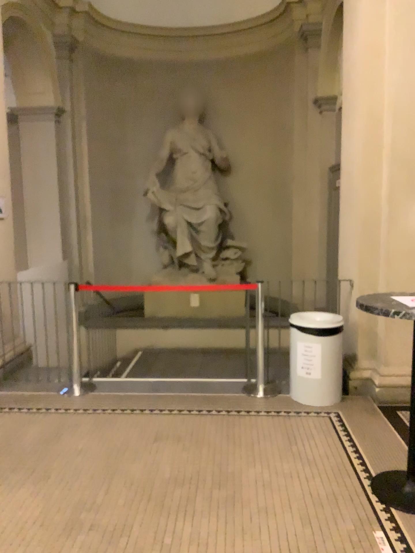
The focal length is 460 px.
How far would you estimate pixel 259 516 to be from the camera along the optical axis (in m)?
2.46

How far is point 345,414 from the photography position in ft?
12.1

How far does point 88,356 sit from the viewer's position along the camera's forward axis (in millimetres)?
4887

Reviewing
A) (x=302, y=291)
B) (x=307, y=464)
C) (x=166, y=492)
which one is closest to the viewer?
(x=166, y=492)

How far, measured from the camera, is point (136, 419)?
367 cm

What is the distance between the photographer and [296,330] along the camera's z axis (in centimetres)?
396

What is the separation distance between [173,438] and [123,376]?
4.52 feet

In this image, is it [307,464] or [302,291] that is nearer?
[307,464]

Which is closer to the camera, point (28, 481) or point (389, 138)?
point (28, 481)

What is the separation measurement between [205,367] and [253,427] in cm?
133

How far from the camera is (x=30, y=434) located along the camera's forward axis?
341cm

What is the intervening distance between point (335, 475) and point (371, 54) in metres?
3.28

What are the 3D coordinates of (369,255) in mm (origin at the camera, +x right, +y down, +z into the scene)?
(1431, -136, 4082)

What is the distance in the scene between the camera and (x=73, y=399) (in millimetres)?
4031

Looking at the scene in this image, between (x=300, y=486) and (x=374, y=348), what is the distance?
5.76 feet

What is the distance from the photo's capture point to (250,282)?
169 inches

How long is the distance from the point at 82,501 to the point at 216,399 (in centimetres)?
160

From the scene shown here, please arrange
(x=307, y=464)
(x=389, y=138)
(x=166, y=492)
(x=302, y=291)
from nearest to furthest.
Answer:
(x=166, y=492) → (x=307, y=464) → (x=389, y=138) → (x=302, y=291)

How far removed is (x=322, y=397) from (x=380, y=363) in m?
0.62

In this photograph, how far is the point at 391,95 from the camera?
372 centimetres

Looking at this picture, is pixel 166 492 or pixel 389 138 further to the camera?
pixel 389 138

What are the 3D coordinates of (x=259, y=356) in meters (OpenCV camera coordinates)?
(0.47, 0.77, 4.13)

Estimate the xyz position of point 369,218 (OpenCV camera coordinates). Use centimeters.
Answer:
(142, -45, 404)
